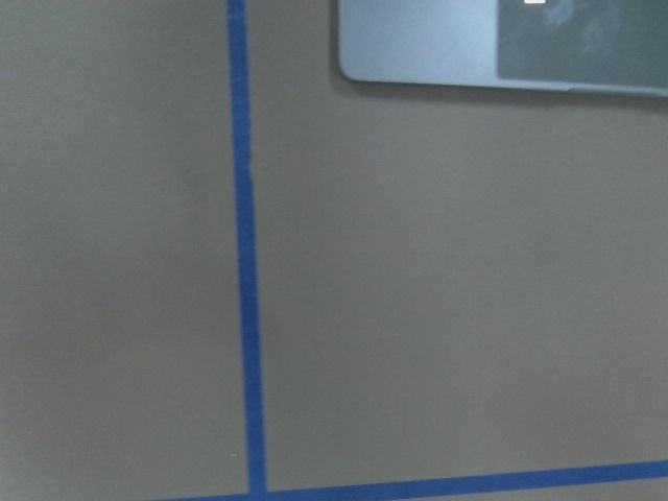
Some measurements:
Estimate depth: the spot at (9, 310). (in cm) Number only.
24.5
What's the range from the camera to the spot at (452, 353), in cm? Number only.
25.6
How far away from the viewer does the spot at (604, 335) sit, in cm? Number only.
25.9
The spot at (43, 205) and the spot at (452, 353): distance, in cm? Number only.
22.4
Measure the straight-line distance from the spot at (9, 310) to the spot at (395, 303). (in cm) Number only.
19.7
